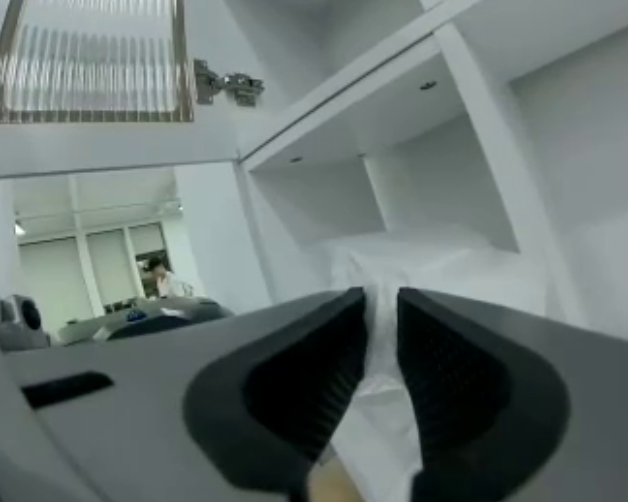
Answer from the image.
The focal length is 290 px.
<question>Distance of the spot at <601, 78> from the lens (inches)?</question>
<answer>8.1 inches</answer>
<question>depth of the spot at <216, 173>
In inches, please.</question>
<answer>41.4 inches</answer>
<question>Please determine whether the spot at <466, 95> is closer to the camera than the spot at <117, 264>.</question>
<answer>yes</answer>
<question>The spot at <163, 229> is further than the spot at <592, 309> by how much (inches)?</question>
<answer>243.5 inches</answer>
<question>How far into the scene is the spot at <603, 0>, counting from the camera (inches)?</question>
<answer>4.1 inches</answer>
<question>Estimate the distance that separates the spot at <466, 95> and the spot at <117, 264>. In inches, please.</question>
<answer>287.2 inches</answer>
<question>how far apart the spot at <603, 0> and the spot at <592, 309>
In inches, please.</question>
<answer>15.6 inches</answer>
